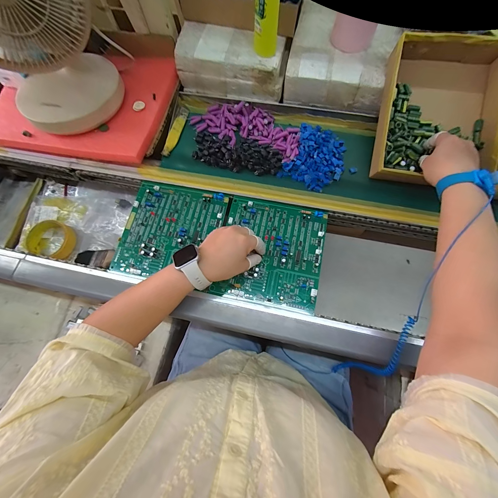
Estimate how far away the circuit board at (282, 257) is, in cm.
42.3
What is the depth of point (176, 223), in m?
0.438
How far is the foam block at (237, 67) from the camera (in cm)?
50.9
